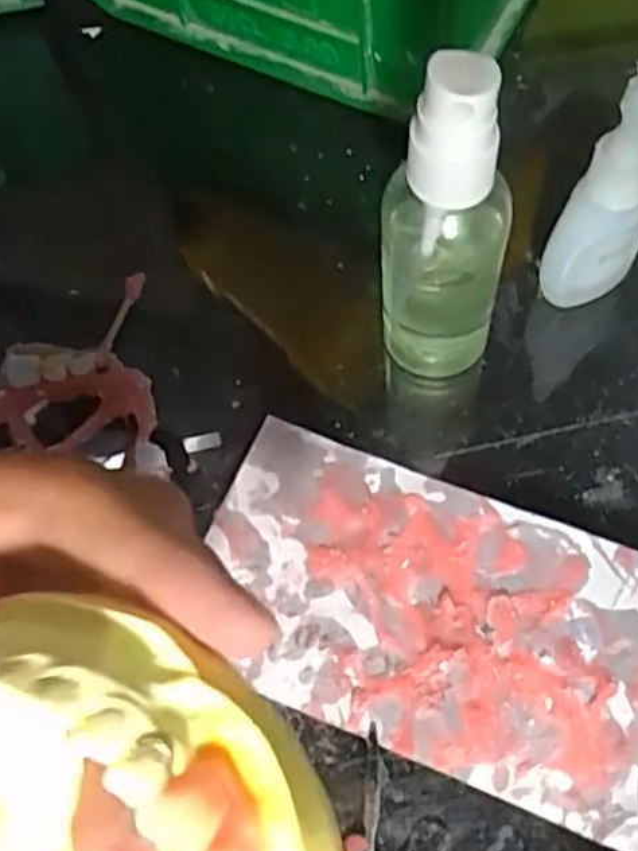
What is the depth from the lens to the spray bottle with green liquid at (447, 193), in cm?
22.2
